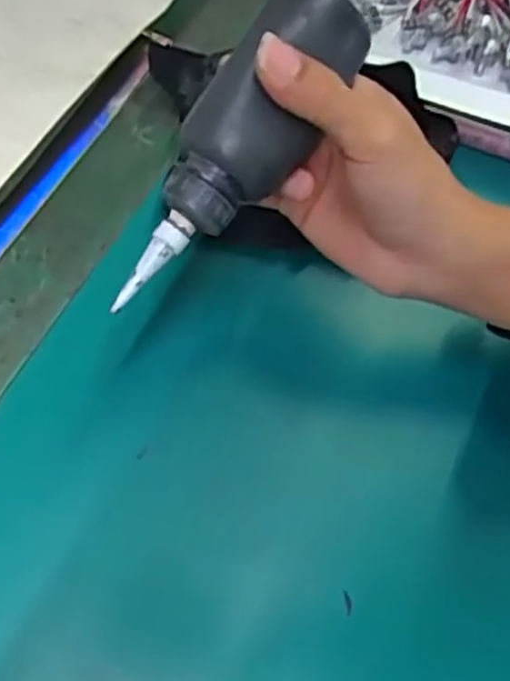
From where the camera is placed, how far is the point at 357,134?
28.1 centimetres

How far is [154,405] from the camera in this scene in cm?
38.1

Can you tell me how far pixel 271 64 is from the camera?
0.27 metres

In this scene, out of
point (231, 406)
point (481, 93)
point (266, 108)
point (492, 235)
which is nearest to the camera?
point (266, 108)

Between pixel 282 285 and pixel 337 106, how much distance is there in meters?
0.14

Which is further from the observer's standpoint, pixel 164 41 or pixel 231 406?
pixel 164 41

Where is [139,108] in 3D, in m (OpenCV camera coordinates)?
(-0.071, -0.142, 0.446)

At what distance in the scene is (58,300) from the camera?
38.9 centimetres

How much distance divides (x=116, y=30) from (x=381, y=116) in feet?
0.68

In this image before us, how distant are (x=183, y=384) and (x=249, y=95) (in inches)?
6.42

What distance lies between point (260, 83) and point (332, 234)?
3.31 inches

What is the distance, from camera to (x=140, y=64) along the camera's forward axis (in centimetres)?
45.0

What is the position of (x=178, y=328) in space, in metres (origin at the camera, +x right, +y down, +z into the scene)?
(-0.041, -0.006, 0.390)

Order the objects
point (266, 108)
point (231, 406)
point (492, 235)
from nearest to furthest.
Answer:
1. point (266, 108)
2. point (492, 235)
3. point (231, 406)

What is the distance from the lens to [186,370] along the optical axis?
0.39m

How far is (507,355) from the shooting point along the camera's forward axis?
1.296 ft

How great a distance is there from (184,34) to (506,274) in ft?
0.95

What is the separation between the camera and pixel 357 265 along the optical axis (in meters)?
0.33

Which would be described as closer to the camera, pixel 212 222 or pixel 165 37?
pixel 212 222

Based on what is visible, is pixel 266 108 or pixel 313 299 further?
pixel 313 299

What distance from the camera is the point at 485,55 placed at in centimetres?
47.3

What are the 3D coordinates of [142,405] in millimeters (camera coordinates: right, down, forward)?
(-59, 34, 379)

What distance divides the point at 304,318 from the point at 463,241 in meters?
0.12
